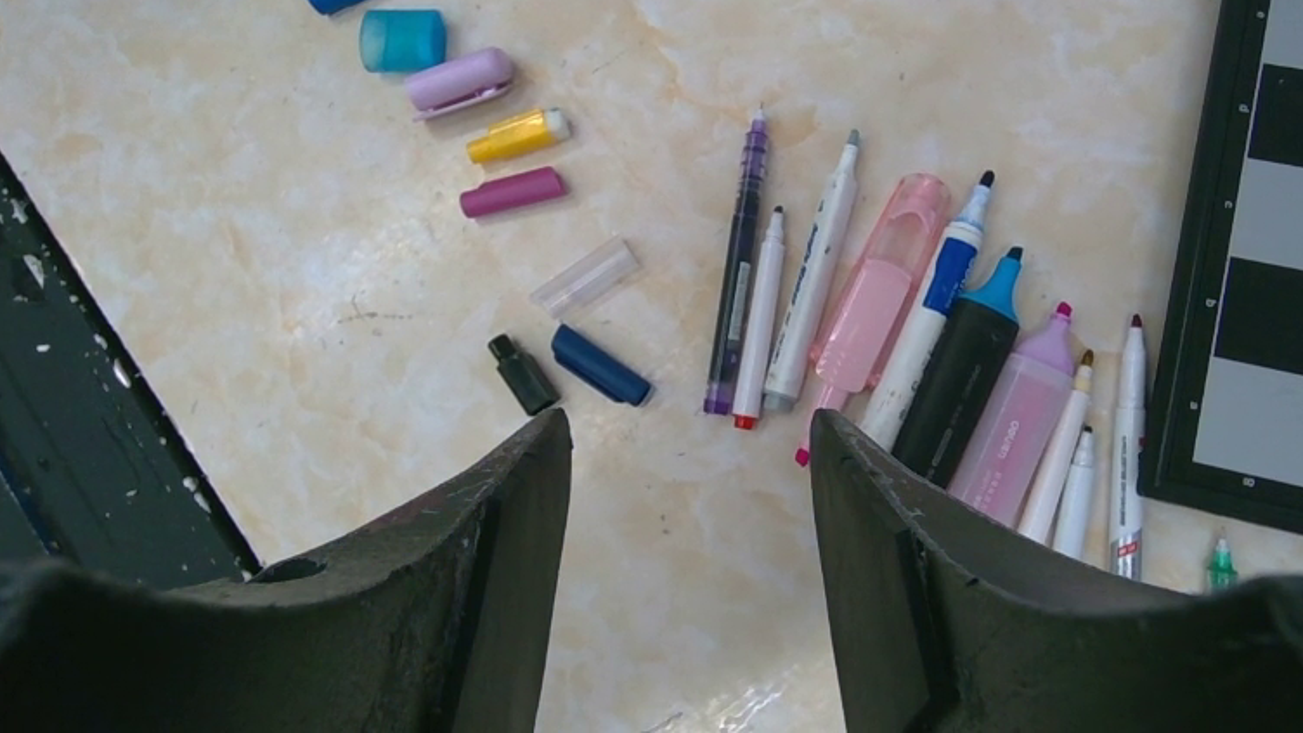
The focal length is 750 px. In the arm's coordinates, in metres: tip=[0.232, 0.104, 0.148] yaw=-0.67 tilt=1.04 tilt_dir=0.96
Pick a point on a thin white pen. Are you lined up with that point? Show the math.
Thin white pen: at (841, 194)
Going straight down, the gripper lands at: (731, 436)
Offset right in the picture ≈ 0.042 m
Offset up in the picture ≈ 0.090 m
Picture right, in the arm's axes = (cos(yaw), sin(yaw)) = (cos(-0.67), sin(-0.67)) = (0.784, -0.621)
Picture up, in the arm's axes = (-sin(yaw), cos(yaw)) = (0.621, 0.784)
Move = offset right · picture right + offset up · picture up = 0.042 · (0.784, -0.621) + 0.090 · (0.621, 0.784) = (0.089, 0.044) m
Goal = tip + move = (0.232, 0.104) + (0.089, 0.044) = (0.321, 0.148) m
Distance to move = √(0.089² + 0.044²) = 0.099 m
Lined up (within 0.02 m)? 0.099 ≥ 0.02, so no
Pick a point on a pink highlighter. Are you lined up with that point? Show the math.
Pink highlighter: at (849, 347)
Going straight down, the gripper lands at: (731, 436)
Offset right in the picture ≈ 0.044 m
Offset up in the picture ≈ 0.032 m
Picture right, in the arm's axes = (cos(yaw), sin(yaw)) = (cos(-0.67), sin(-0.67)) = (0.784, -0.621)
Picture up, in the arm's axes = (-sin(yaw), cos(yaw)) = (0.621, 0.784)
Move = offset right · picture right + offset up · picture up = 0.044 · (0.784, -0.621) + 0.032 · (0.621, 0.784) = (0.054, -0.002) m
Goal = tip + move = (0.232, 0.104) + (0.054, -0.002) = (0.286, 0.102) m
Distance to move = √(0.054² + (-0.002)²) = 0.054 m
Lined up (within 0.02 m)? 0.054 ≥ 0.02, so no
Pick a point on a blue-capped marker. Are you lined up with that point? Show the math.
Blue-capped marker: at (957, 252)
Going straight down, the gripper lands at: (731, 436)
Offset right in the picture ≈ 0.083 m
Offset up in the picture ≈ 0.066 m
Picture right, in the arm's axes = (cos(yaw), sin(yaw)) = (cos(-0.67), sin(-0.67)) = (0.784, -0.621)
Picture up, in the arm's axes = (-sin(yaw), cos(yaw)) = (0.621, 0.784)
Move = offset right · picture right + offset up · picture up = 0.083 · (0.784, -0.621) + 0.066 · (0.621, 0.784) = (0.106, 0.000) m
Goal = tip + move = (0.232, 0.104) + (0.106, 0.000) = (0.338, 0.104) m
Distance to move = √(0.106² + 0.000²) = 0.106 m
Lined up (within 0.02 m)? 0.106 ≥ 0.02, so no
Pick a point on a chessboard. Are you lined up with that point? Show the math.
Chessboard: at (1295, 437)
Going straight down, the gripper lands at: (731, 436)
Offset right in the picture ≈ 0.188 m
Offset up in the picture ≈ -0.001 m
Picture right, in the arm's axes = (cos(yaw), sin(yaw)) = (cos(-0.67), sin(-0.67)) = (0.784, -0.621)
Picture up, in the arm's axes = (-sin(yaw), cos(yaw)) = (0.621, 0.784)
Move = offset right · picture right + offset up · picture up = 0.188 · (0.784, -0.621) + (-0.001) · (0.621, 0.784) = (0.147, -0.118) m
Goal = tip + move = (0.232, 0.104) + (0.147, -0.118) = (0.379, -0.014) m
Distance to move = √(0.147² + (-0.118)²) = 0.189 m
Lined up (within 0.02 m)? 0.189 ≥ 0.02, so no
